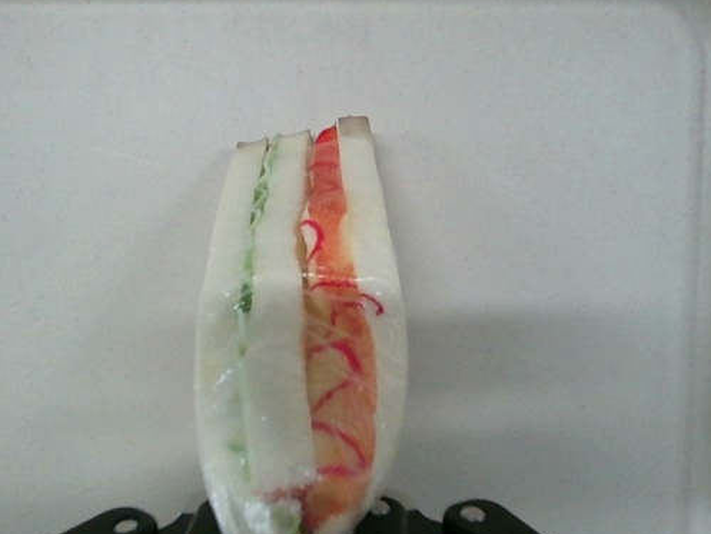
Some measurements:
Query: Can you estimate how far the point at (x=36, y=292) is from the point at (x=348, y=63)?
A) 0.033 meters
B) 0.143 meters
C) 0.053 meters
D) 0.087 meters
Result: B
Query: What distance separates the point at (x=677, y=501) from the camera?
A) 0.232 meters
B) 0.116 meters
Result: A
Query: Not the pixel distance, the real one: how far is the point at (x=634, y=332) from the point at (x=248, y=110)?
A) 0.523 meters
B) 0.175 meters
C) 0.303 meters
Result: B
